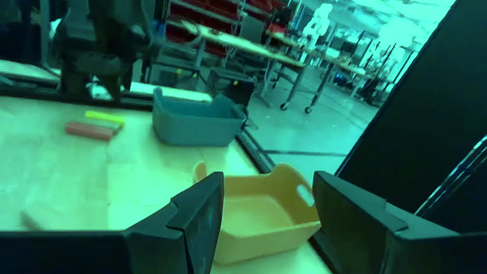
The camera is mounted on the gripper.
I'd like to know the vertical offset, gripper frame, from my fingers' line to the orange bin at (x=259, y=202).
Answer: down by 217 mm
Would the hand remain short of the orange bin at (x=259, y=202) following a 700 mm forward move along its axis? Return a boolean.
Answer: false
